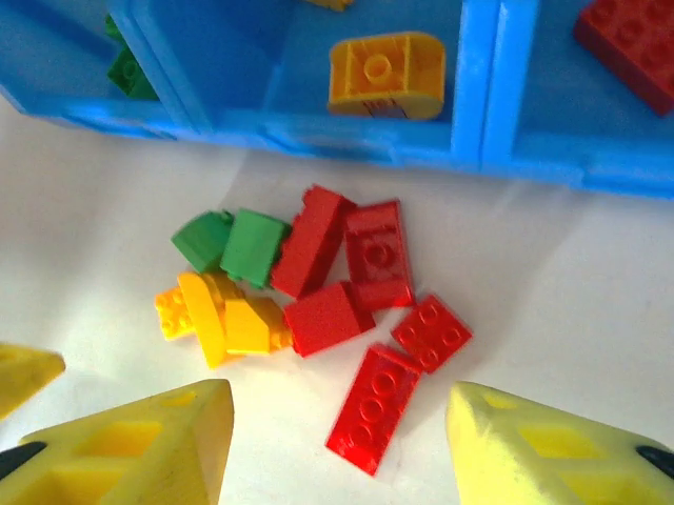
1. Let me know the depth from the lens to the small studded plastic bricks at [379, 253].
23.0cm
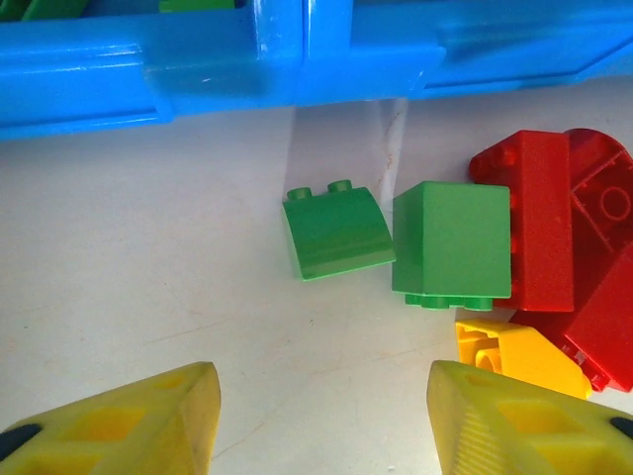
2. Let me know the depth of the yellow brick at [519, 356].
12.9cm
